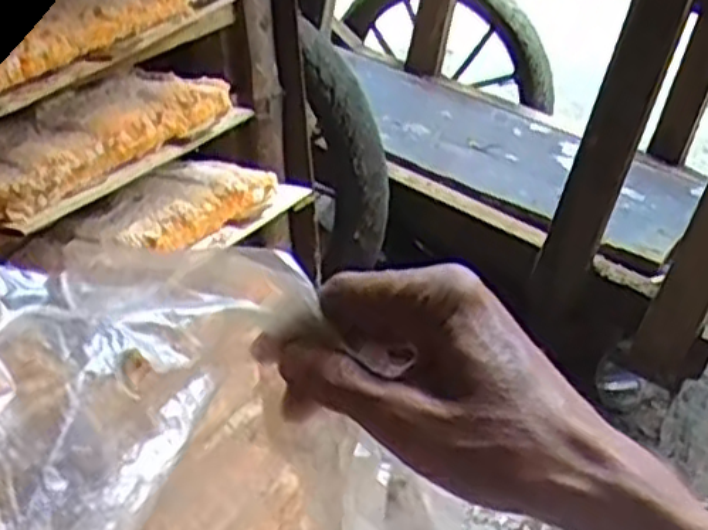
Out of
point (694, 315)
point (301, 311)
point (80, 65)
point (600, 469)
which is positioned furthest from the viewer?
point (694, 315)

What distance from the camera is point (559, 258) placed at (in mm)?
1296

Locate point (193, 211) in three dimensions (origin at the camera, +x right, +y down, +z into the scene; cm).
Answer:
(-11.2, -3.7, 63.9)

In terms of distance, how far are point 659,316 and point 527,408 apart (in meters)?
0.968

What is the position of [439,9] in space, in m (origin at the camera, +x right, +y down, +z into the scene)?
(0.178, -0.536, 1.917)

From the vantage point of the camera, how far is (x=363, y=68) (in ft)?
5.655

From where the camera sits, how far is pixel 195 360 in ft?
1.092

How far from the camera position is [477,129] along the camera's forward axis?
5.255ft

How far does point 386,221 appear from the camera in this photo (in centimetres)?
129.7

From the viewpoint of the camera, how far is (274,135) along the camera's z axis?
0.767m

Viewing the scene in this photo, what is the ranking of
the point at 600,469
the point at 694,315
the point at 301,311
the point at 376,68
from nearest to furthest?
the point at 600,469 → the point at 301,311 → the point at 694,315 → the point at 376,68

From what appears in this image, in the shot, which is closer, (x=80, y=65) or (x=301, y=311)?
(x=301, y=311)

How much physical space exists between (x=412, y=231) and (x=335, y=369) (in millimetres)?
950

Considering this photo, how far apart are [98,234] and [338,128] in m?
0.714

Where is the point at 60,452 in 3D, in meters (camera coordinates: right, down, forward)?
(-0.091, 0.058, 0.282)

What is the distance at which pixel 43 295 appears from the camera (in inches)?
13.26

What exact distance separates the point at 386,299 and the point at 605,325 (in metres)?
0.972

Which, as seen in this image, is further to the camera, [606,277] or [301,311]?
[606,277]

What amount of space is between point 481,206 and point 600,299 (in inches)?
8.34

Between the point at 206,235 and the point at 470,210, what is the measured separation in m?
0.713

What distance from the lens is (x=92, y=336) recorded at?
31.4cm

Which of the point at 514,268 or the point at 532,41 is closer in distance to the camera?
the point at 514,268

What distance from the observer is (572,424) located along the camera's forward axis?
326 millimetres
